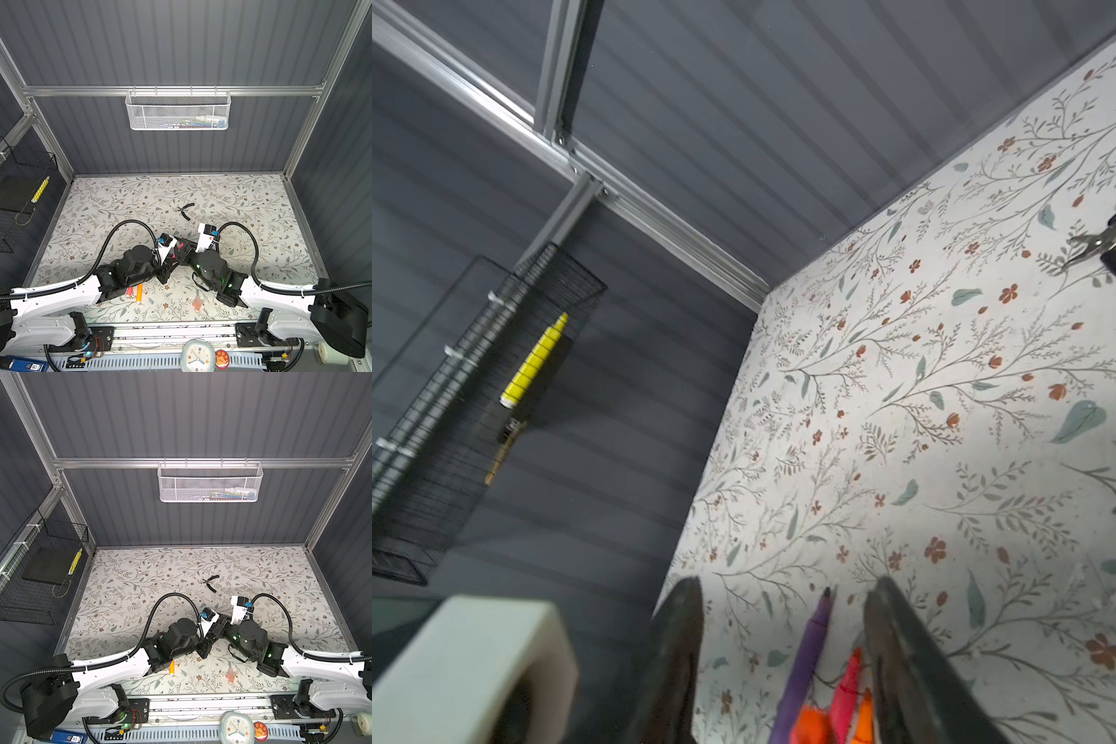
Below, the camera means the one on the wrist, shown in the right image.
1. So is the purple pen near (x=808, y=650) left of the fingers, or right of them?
I'd say right.
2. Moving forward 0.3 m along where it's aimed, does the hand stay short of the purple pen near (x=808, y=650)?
No
